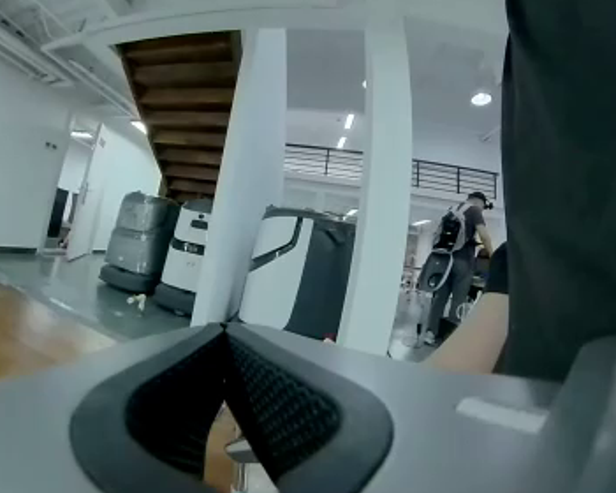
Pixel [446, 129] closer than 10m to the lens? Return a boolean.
True
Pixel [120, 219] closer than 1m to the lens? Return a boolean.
False
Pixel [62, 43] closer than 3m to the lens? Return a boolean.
True
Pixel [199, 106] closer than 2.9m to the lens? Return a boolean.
True
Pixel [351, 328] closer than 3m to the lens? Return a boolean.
True
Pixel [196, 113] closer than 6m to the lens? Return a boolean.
True
